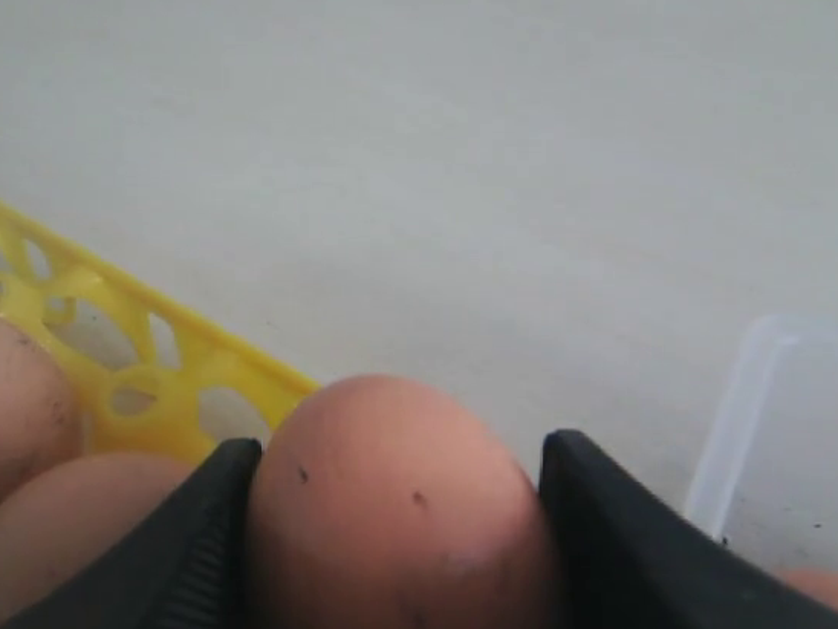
How far is the yellow tray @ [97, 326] from the end effector fingertips?
=> 4.8 inches.
How big is the gap between the gripper tips and the brown egg @ [399, 544]?
=> 1.3 inches.
